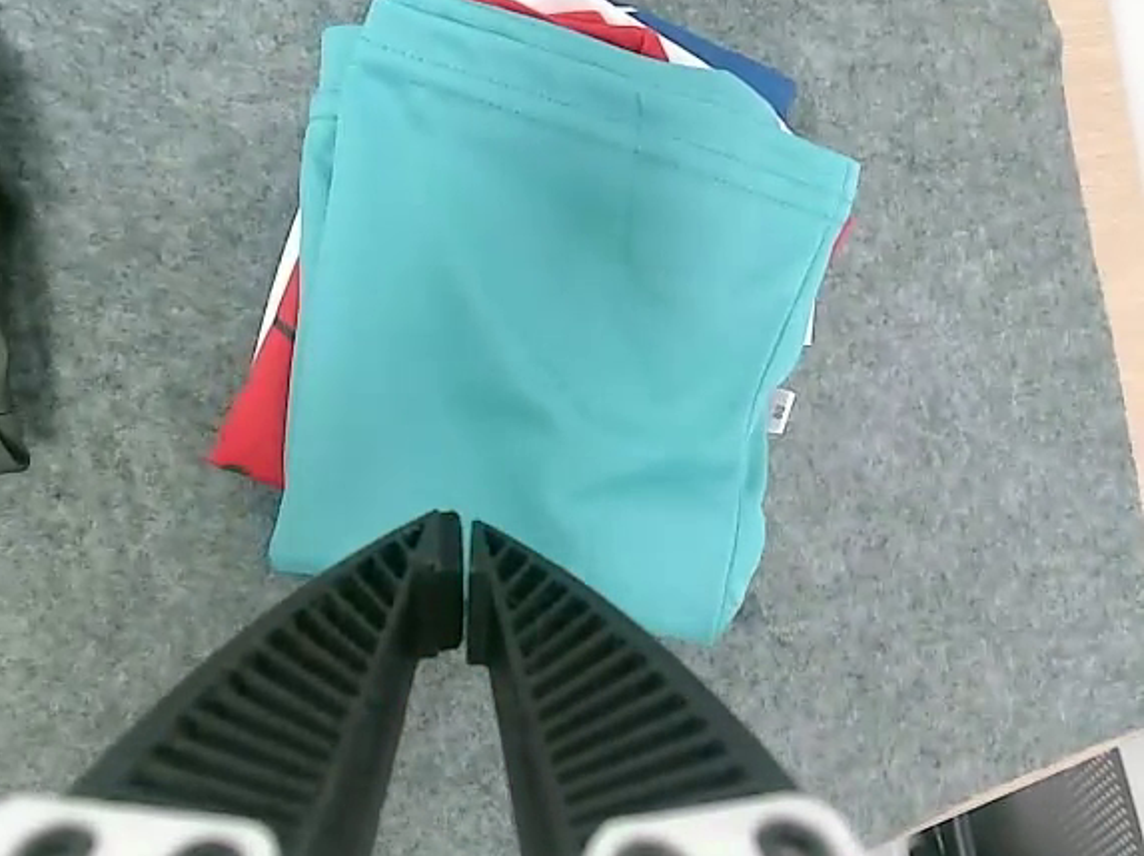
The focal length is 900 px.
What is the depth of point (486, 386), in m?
0.259
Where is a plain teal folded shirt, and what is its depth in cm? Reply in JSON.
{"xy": [556, 334], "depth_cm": 25.7}
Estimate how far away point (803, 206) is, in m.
0.255
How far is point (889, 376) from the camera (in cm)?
35.8
